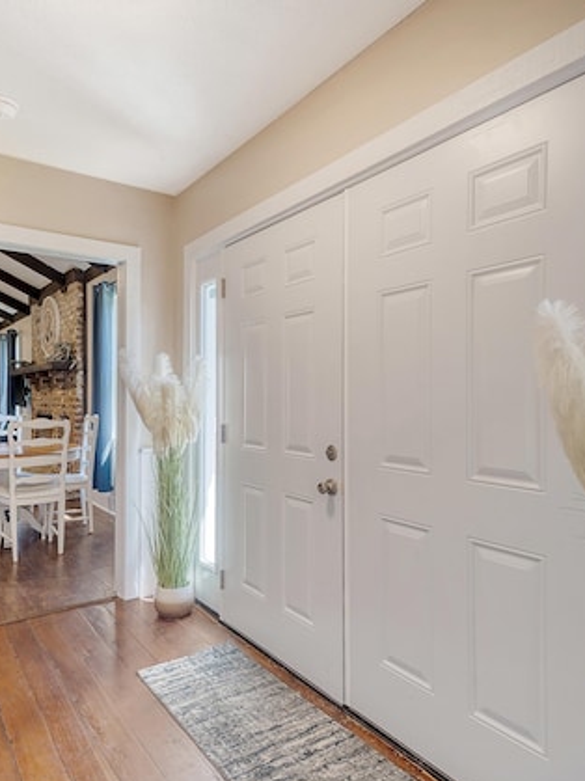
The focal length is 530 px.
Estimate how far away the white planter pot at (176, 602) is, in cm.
281.1
